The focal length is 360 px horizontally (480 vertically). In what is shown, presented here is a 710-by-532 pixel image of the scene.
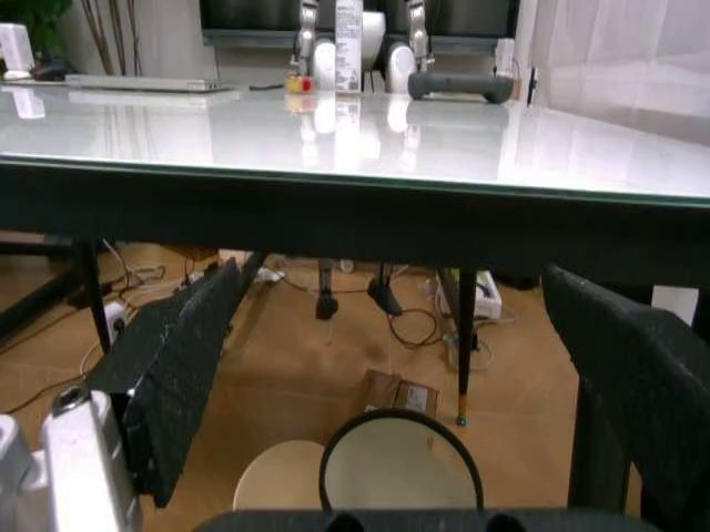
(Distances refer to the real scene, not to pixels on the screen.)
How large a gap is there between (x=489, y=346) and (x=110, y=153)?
4.866ft

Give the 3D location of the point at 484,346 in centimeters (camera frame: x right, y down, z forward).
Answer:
(54.9, 24.3, 149.1)

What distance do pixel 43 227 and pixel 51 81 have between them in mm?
839

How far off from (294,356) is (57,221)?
121.8cm

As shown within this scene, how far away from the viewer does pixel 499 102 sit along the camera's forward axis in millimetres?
698

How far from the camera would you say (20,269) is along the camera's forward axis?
1.892 meters

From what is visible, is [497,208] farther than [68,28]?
No

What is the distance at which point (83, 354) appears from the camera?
1366 mm

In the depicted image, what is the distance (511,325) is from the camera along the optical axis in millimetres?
1615

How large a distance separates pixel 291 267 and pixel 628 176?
1.892m

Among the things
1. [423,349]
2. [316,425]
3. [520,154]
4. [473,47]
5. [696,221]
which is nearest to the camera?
[696,221]

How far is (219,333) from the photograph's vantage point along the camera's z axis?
0.106m

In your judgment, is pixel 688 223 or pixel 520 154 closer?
pixel 688 223

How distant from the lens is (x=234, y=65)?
96.51 inches

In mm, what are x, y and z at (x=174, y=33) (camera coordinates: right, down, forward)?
(-1226, -1213, 2432)

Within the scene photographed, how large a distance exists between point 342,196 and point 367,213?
17mm

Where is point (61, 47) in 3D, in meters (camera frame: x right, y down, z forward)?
(-2.062, -1.176, 2.494)

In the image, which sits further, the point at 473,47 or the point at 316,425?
the point at 473,47

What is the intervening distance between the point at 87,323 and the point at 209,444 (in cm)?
86.9

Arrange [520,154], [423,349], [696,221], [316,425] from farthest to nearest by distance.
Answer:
[423,349]
[316,425]
[520,154]
[696,221]

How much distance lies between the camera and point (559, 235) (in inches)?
7.86

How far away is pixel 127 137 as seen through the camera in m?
0.290

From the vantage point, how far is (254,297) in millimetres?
1777
